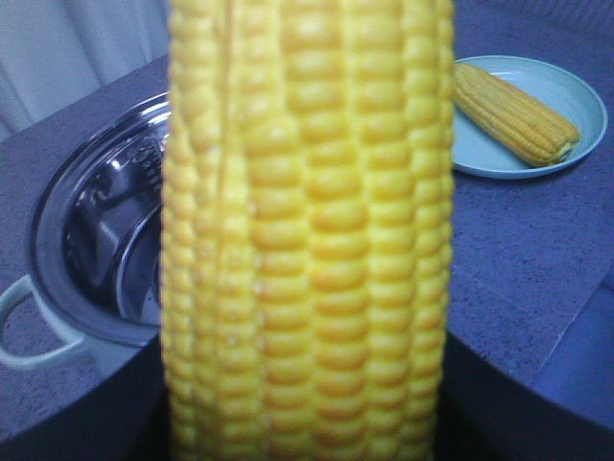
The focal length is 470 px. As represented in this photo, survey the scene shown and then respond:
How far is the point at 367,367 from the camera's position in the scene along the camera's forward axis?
2.86 inches

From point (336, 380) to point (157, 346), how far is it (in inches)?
1.51

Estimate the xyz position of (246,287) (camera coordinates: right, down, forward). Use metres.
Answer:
(-0.007, 0.011, 0.069)

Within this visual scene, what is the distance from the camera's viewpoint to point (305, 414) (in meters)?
0.072

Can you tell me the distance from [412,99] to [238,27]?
2.7 centimetres

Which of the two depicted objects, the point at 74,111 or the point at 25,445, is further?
the point at 74,111

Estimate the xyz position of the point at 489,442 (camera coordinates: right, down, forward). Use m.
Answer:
(0.025, 0.030, 0.063)

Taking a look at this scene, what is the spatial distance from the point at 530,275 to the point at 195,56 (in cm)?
38.2

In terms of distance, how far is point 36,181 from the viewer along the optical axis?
1.780 ft

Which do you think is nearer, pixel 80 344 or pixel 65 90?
pixel 80 344

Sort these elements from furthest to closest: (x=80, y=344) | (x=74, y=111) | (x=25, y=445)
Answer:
1. (x=74, y=111)
2. (x=80, y=344)
3. (x=25, y=445)

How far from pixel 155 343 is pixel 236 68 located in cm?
5.7

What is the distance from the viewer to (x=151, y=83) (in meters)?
0.644

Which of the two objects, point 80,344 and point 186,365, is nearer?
point 186,365

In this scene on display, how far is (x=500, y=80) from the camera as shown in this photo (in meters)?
0.487

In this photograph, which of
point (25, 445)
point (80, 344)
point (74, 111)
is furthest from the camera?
point (74, 111)

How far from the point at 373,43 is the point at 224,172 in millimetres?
28

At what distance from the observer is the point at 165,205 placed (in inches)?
3.07

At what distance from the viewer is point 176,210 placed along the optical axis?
74mm

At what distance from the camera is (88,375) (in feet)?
1.219

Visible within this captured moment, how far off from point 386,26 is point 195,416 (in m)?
0.066

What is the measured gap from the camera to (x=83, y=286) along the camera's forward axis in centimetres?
30.3

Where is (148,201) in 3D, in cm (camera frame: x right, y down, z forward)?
(-12.3, -0.8, 39.2)
